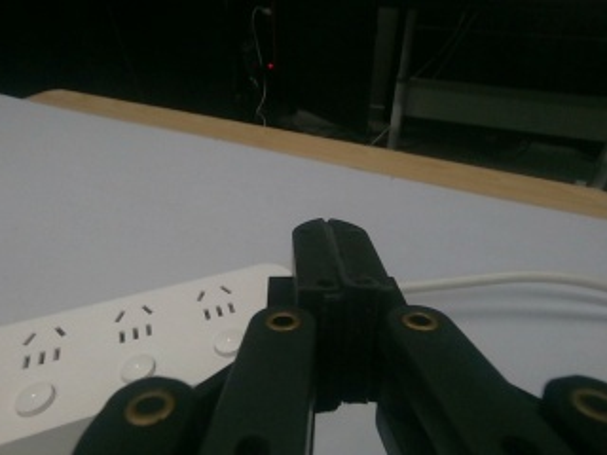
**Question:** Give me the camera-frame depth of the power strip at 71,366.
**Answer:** Approximately 18.4 centimetres

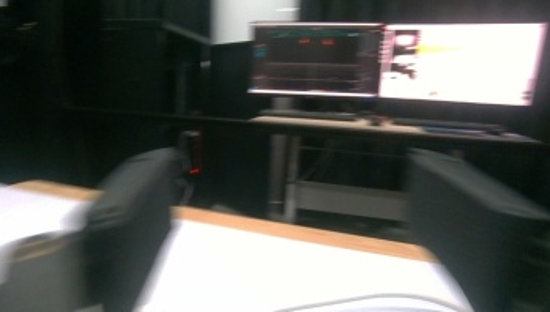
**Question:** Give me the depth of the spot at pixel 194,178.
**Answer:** Approximately 234.7 centimetres

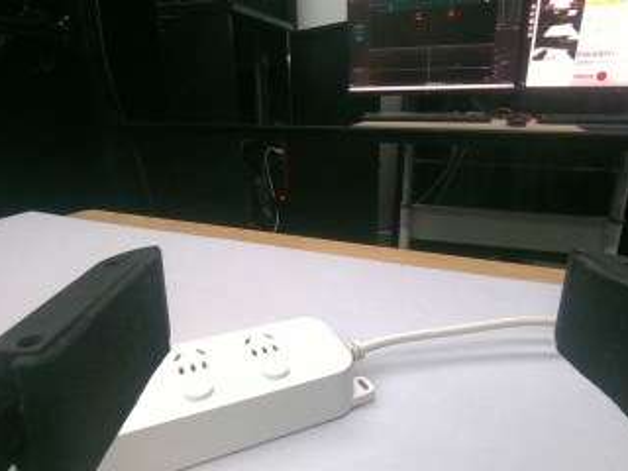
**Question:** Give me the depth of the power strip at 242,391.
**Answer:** Approximately 22.5 centimetres

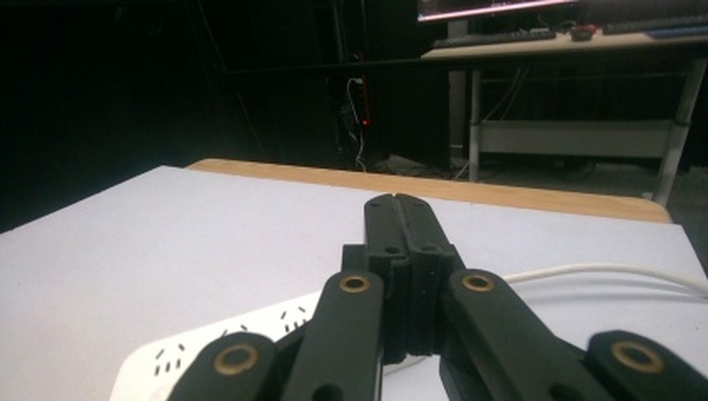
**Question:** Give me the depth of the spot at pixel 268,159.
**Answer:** Approximately 184.5 centimetres

